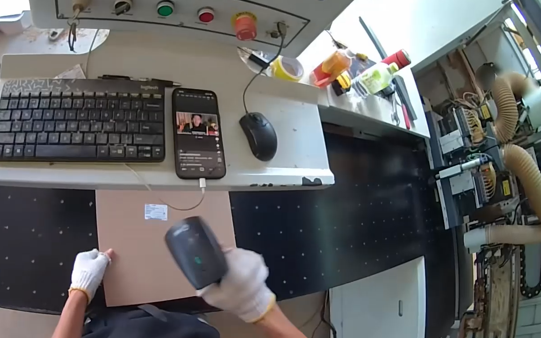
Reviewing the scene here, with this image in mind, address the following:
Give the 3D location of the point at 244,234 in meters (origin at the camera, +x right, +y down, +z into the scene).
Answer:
(-0.072, 0.186, 0.775)

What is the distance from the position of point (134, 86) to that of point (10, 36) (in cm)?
47.9

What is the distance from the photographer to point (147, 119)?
387 mm

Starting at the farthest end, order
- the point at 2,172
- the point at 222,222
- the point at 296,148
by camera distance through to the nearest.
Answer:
the point at 222,222
the point at 296,148
the point at 2,172

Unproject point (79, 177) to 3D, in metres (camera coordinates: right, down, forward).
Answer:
(-0.257, 0.013, 0.312)

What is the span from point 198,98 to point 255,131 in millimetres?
115

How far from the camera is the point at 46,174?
0.945ft

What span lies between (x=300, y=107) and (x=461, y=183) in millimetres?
1215

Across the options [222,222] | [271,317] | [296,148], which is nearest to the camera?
[271,317]

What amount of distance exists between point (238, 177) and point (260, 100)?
17.5 cm

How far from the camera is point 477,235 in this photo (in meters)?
1.250

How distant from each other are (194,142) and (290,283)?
599mm

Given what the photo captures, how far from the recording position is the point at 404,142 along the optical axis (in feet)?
5.082

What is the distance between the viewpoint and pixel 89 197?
1.904ft

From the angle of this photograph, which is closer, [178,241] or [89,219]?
[178,241]

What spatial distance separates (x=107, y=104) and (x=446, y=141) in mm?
1616

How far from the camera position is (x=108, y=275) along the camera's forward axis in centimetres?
51.8

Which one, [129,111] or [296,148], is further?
[296,148]

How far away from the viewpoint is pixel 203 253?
34.1 cm

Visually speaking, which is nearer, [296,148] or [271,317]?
[271,317]

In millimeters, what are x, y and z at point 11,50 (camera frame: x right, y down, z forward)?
(-599, -288, 391)

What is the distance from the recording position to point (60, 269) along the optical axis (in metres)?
0.499

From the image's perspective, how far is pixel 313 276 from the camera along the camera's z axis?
0.864 meters
